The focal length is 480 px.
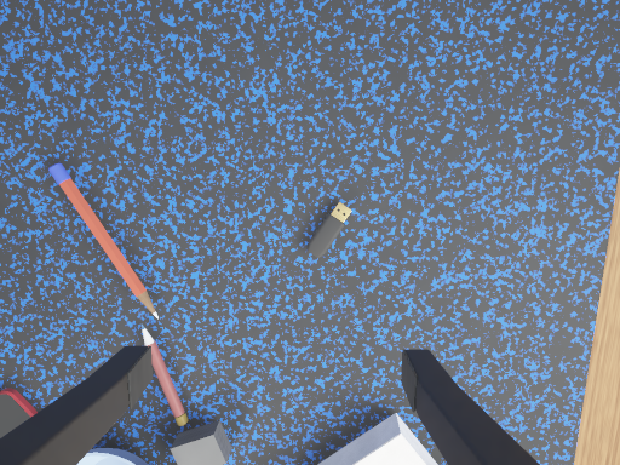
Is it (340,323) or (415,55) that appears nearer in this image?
(415,55)

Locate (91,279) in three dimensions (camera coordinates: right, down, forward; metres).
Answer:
(-0.180, 0.038, 0.397)

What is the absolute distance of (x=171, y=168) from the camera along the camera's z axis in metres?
0.377

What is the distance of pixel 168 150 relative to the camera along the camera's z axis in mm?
374

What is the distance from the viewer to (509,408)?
39.9 centimetres

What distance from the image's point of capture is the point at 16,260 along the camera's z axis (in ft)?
1.303

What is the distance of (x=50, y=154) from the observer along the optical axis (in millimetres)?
380

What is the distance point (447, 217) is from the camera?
1.222 feet

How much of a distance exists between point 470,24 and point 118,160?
284 mm

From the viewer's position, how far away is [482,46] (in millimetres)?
349

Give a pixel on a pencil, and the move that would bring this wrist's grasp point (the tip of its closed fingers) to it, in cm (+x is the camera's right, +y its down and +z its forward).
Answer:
(101,235), offset (-15.4, -3.8, 22.9)

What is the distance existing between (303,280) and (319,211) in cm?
5.8

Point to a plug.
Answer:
(328,230)

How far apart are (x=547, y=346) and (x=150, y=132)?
1.173ft

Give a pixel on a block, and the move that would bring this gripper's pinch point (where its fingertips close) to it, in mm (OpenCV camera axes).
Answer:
(202, 446), offset (-78, 135, 246)

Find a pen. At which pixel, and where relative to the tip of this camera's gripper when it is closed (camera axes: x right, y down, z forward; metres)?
(165, 379), offset (-0.110, 0.081, 0.251)

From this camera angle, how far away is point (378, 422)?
1.335 feet

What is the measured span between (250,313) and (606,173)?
0.294 meters

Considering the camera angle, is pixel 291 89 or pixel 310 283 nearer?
pixel 291 89

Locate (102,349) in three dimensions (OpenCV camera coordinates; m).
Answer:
(-0.176, 0.099, 0.408)

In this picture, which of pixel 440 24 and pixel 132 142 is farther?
pixel 132 142
